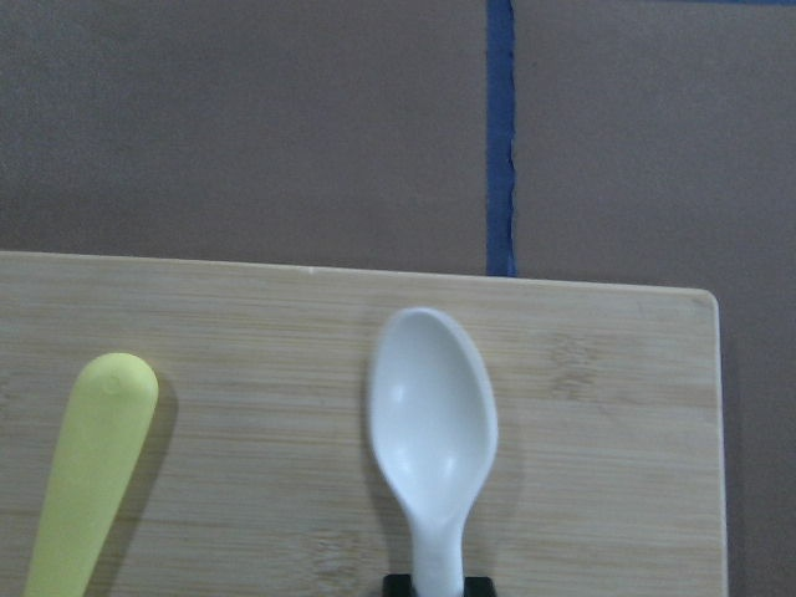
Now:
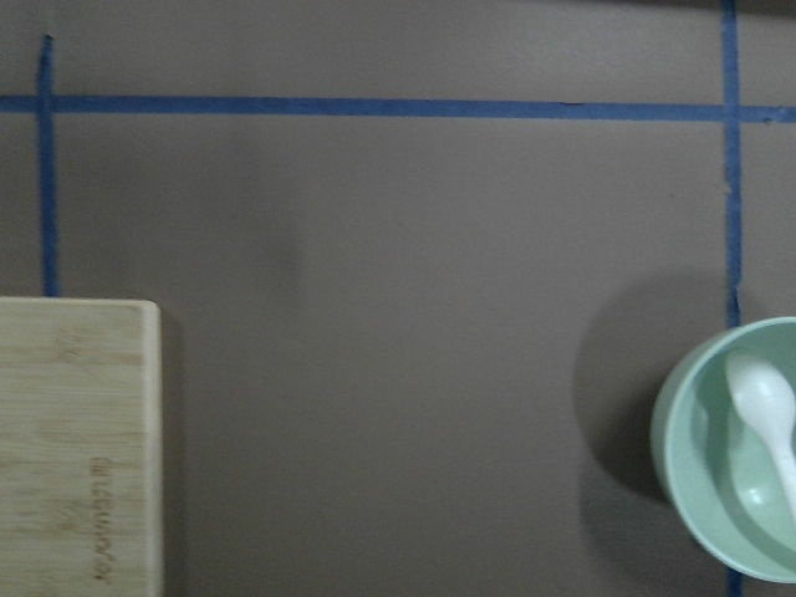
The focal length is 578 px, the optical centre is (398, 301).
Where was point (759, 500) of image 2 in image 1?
out of view
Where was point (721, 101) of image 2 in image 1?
out of view
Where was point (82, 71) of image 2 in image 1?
out of view
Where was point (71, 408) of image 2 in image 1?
[585, 497]
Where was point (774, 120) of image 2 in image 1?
out of view
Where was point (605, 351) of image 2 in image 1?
out of view
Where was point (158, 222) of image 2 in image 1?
[690, 164]
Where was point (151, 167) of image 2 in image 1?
[672, 77]
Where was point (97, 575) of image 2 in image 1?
out of view
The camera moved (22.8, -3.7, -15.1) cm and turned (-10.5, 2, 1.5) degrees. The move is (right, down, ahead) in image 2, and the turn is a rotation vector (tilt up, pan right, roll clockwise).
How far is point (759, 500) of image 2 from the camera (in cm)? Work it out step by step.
Match in image 1: out of view, so can't triangulate
Depth by eye ≈ 33.5 cm
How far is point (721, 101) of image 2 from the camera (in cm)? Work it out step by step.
Match in image 1: out of view, so can't triangulate
Depth by eye ≈ 34.6 cm
